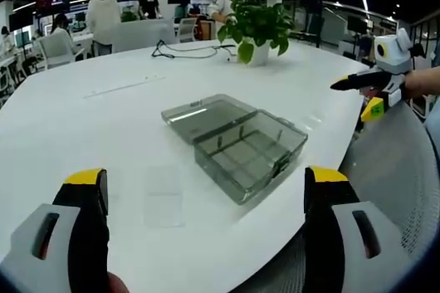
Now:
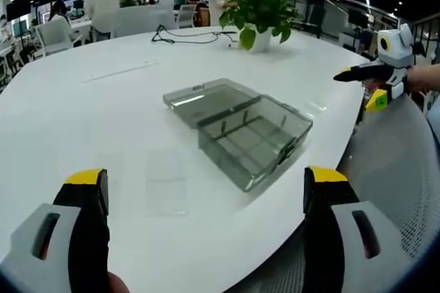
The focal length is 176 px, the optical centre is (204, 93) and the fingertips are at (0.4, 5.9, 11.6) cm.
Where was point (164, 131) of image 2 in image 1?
[162, 147]
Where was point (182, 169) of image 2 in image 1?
[179, 184]
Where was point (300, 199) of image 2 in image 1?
[299, 201]
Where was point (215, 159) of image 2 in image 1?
[211, 174]
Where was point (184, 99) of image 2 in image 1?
[182, 114]
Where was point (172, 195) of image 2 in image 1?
[169, 208]
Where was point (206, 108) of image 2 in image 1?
[202, 124]
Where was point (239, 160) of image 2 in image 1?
[233, 175]
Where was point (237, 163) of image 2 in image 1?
[231, 179]
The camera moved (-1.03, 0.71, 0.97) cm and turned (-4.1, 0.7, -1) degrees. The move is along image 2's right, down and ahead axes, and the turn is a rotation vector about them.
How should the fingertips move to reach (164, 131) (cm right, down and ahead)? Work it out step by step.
Match in image 1: (162, 147)
Lens distortion: small
Without the rotation = (162, 147) rotated by (4.1, -0.7, 1) degrees = (160, 133)
Shift in x = 160 - 164 = -4 px, too small to triangulate
Depth: about 29.1 cm
Right of the camera: about -6.8 cm
Down from the camera: about 6.5 cm
Offset = (right, down, depth) - fingertips = (-6.8, 6.5, 29.1) - (0.4, 5.9, 11.6) = (-7.2, 0.6, 17.5) cm
Would the fingertips close on that exact spot? no
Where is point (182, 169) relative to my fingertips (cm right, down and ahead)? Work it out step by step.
Match in image 1: (179, 184)
Lens distortion: too large to triangulate
Depth: about 22.5 cm
Right of the camera: about -3.1 cm
Down from the camera: about 10.5 cm
Offset = (right, down, depth) - fingertips = (-3.1, 10.5, 22.5) - (0.4, 5.9, 11.6) = (-3.5, 4.6, 10.9) cm
Would the fingertips close on that exact spot? no
